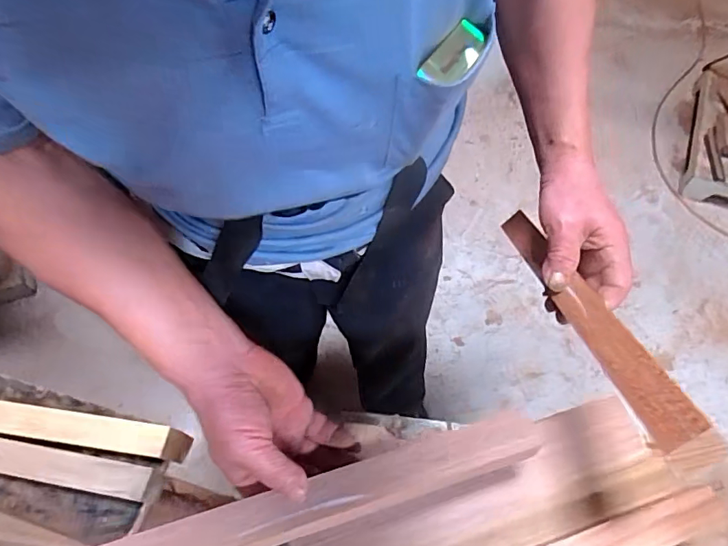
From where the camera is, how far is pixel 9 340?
1.34m

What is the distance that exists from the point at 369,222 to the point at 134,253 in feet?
0.62

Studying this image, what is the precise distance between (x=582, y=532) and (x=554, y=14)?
0.43 meters

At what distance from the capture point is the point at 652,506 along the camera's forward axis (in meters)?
0.40

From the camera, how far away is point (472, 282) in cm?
142.2

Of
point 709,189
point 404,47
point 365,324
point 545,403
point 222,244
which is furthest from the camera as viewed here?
point 709,189

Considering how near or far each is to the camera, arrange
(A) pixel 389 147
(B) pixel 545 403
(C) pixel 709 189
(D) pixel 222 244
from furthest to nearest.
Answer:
(C) pixel 709 189 → (B) pixel 545 403 → (D) pixel 222 244 → (A) pixel 389 147

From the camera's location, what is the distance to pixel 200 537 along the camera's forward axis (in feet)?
1.14

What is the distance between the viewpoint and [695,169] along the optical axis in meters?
1.46

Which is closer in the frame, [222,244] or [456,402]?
[222,244]

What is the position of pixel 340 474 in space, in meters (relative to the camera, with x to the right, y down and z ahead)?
(-0.017, 0.149, 0.361)

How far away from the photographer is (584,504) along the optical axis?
0.42 m

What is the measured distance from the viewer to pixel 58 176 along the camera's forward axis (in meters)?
0.35

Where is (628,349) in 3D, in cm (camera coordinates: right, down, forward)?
(18.1, 5.2, 32.3)

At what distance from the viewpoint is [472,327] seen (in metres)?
1.34

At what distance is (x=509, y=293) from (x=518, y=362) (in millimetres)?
208

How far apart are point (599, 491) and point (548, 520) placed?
0.177 ft

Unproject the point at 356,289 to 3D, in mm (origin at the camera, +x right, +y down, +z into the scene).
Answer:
(-7, 18, 526)

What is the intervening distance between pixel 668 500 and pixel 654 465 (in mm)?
35

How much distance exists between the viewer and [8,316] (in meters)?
1.38

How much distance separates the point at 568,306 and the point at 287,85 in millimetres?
280

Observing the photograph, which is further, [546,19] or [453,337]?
[453,337]

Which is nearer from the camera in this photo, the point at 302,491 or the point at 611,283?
the point at 302,491
